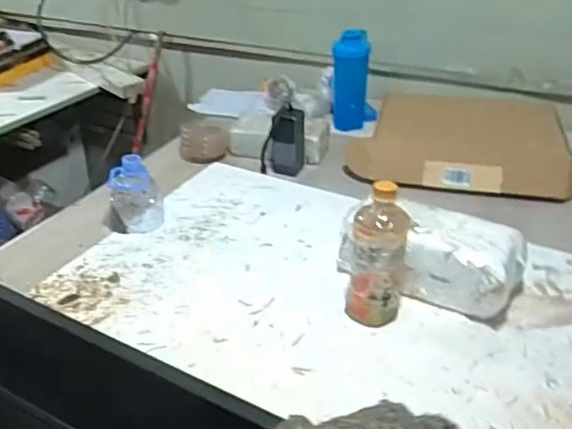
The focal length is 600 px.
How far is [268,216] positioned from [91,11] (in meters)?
1.27

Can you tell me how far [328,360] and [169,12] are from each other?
1454 millimetres

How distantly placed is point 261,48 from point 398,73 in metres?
0.44

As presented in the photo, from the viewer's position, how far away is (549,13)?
139.8 cm

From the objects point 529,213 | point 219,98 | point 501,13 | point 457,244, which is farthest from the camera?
point 219,98

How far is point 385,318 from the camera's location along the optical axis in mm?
847

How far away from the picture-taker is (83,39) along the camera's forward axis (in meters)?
2.04

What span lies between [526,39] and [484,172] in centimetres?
46.6

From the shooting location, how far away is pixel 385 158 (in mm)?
1223

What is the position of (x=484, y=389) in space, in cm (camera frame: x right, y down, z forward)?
(24.3, 21.3, 74.4)

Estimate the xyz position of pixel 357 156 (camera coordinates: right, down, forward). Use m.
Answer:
(0.148, -0.121, 1.256)

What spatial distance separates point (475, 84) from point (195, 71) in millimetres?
902

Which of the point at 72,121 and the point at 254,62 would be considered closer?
the point at 254,62

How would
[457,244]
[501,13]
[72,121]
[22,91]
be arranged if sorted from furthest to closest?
[72,121] > [22,91] > [501,13] > [457,244]

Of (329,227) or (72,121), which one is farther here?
(72,121)

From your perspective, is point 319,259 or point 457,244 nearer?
point 457,244

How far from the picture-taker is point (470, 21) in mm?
1492

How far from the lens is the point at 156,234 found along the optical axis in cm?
104.9

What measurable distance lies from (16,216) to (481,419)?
1571 mm

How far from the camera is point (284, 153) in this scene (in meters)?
1.24

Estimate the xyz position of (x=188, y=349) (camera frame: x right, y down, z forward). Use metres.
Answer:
(-0.132, 0.184, 0.806)

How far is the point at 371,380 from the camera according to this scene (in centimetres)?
75.7

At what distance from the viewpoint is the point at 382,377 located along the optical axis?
76.4 centimetres
